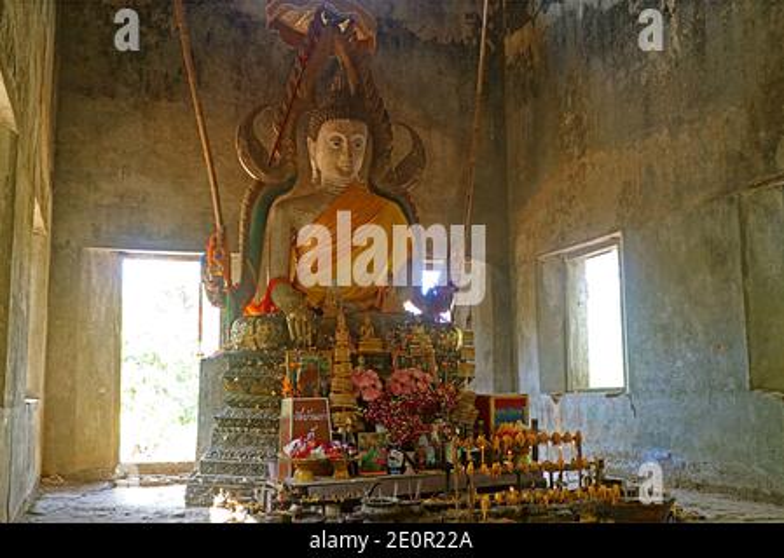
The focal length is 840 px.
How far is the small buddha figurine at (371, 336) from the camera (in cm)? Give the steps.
Edges: (365, 315), (365, 353)
Real size ≈ 28.0 cm
Size in the image = 353 − 315 = 38 px
Distance = focal length × real size / size in the image = 840 × 28.0 / 38 = 618.9 cm
